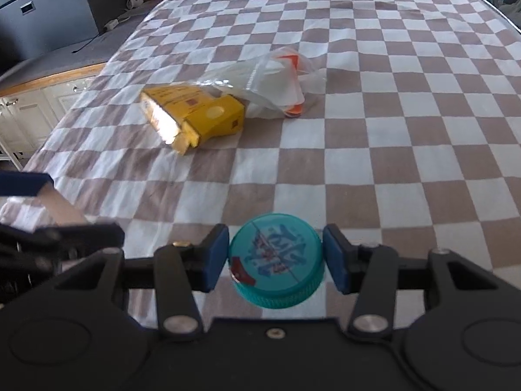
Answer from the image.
the teal lid near (277, 268) physical width (m) = 0.038
depth of the teal lid near (277, 268) (m) = 0.125
